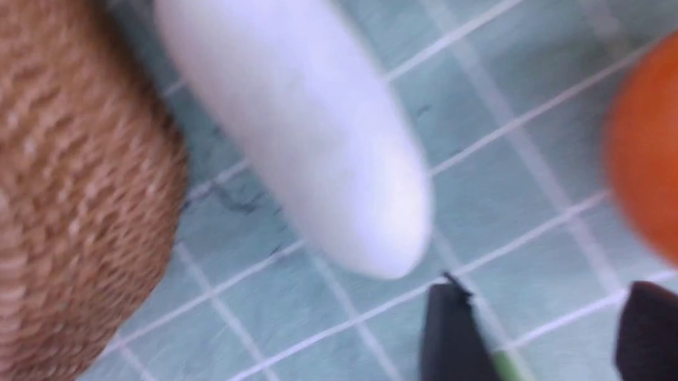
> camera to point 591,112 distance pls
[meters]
That's 0.222 meters.
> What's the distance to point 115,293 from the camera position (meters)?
0.178 meters, roughly.
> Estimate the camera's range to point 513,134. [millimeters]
Looks like 225 millimeters.
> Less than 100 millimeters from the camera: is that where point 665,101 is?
No
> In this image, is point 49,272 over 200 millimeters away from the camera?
No
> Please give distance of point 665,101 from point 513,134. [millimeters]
Close to 62 millimeters.
